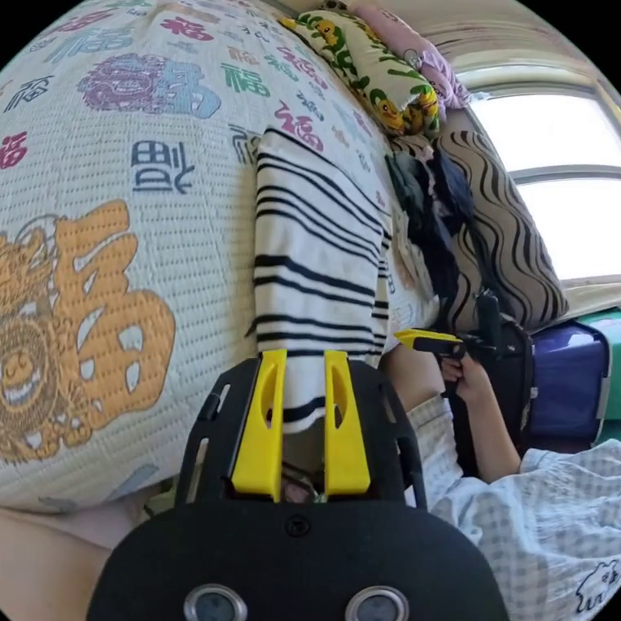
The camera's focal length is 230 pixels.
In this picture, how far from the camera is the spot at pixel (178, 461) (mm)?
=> It's 153 mm away.
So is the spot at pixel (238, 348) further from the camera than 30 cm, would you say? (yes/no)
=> No.
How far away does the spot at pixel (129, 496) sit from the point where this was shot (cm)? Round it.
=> I'd say 13 cm.
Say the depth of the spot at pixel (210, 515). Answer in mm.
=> The camera is 38 mm from the spot at pixel (210, 515).
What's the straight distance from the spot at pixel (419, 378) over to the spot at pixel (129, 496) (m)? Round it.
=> 0.57 m or so.
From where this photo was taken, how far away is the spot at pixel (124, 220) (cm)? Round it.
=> It's 15 cm away.
